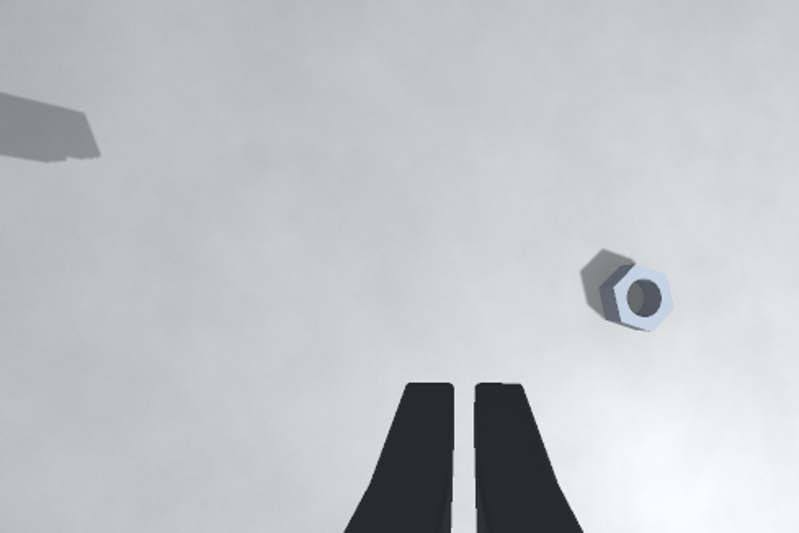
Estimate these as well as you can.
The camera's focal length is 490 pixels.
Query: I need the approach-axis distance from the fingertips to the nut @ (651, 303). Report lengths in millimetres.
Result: 132 millimetres
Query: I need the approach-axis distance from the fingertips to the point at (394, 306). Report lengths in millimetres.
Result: 115 millimetres
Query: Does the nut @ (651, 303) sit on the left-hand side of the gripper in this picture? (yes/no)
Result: No
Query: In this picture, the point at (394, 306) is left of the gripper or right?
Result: Left
